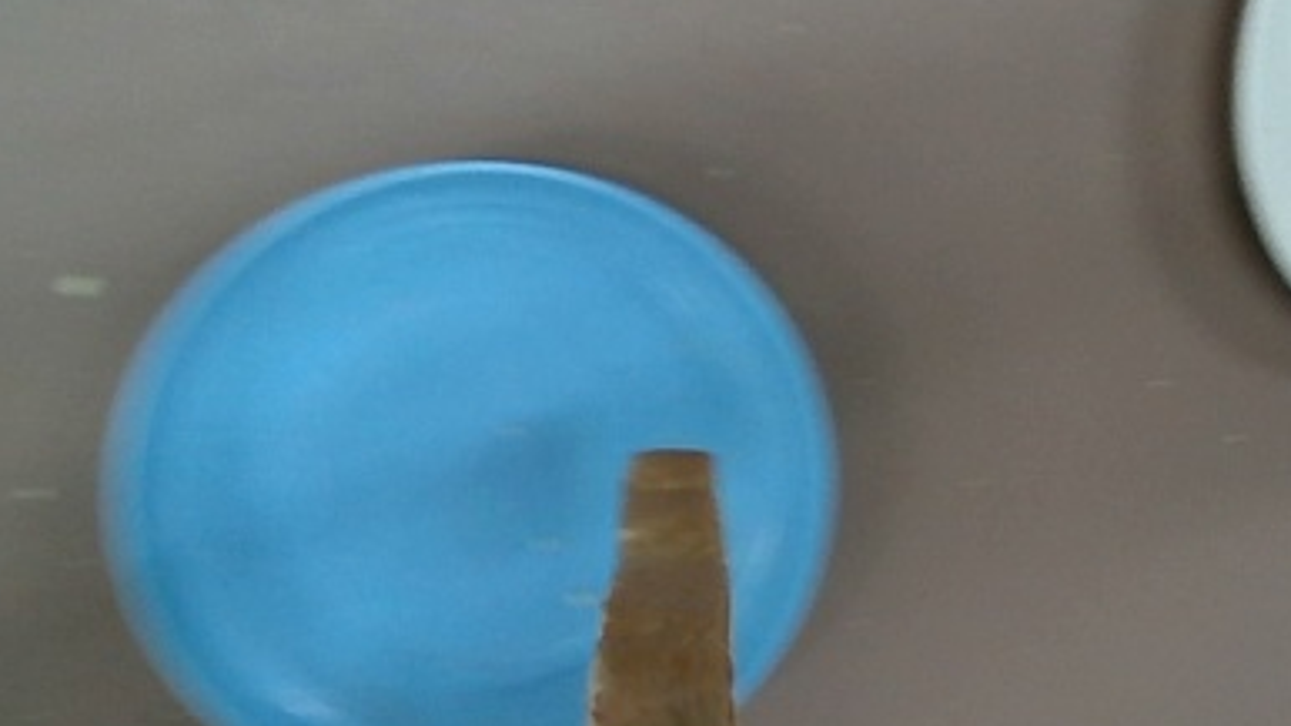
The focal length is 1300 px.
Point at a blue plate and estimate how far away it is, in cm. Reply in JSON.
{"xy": [382, 416], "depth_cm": 37.6}
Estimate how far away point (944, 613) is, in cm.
45.0
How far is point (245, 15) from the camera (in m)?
0.34
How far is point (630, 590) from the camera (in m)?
0.18
